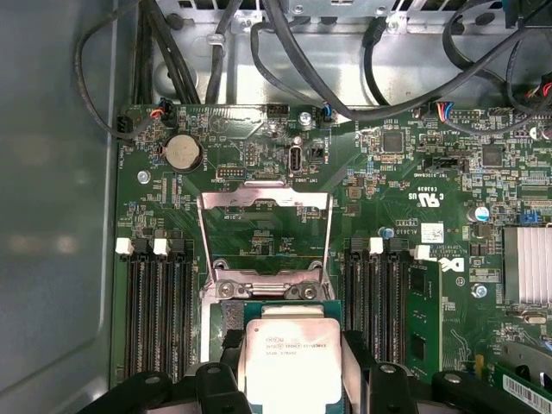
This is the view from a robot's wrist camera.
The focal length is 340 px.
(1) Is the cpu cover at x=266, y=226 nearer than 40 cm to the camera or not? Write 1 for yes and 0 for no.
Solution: 1
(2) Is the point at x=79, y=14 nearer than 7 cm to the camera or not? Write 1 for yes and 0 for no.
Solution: 0
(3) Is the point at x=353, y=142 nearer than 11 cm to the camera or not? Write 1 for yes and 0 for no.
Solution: 0
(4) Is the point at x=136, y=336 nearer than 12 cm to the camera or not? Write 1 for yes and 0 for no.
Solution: 0
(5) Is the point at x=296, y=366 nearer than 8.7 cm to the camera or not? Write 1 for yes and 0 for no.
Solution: 0
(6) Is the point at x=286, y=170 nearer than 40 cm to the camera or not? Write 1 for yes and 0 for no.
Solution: 1
